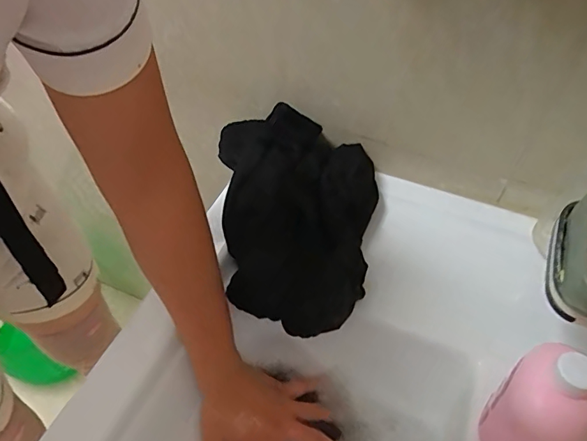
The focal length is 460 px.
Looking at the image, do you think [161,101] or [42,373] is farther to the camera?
[42,373]

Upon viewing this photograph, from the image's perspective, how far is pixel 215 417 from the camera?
48.7 cm

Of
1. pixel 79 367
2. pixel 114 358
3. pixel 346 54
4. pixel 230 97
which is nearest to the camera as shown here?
pixel 114 358

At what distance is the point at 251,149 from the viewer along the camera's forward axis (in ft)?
1.834

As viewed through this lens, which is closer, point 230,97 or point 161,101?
point 161,101

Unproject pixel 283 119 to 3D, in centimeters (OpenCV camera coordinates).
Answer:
(-1.2, -12.4, 56.2)

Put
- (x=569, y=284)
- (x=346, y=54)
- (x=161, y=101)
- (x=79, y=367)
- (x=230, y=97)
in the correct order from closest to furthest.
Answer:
(x=161, y=101), (x=569, y=284), (x=346, y=54), (x=230, y=97), (x=79, y=367)

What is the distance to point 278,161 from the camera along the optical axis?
546 millimetres

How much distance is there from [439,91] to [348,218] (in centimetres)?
17.5

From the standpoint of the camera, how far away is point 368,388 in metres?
0.540

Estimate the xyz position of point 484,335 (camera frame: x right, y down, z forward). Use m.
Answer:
(0.233, 0.140, 0.555)

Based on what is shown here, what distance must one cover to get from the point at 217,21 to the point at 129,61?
0.288m

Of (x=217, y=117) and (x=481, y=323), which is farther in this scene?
(x=217, y=117)

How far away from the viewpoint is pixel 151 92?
344 mm

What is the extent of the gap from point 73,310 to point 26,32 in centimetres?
52.5

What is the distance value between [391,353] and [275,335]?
5.34 inches

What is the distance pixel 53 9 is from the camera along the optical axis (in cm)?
25.1

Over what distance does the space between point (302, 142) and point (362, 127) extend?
80 millimetres

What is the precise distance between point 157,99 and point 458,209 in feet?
1.291

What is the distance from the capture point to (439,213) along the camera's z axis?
58.0 centimetres

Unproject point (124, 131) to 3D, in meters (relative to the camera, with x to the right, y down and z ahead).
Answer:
(-0.131, -0.069, 0.355)

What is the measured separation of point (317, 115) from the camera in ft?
1.921

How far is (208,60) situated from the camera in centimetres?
59.0
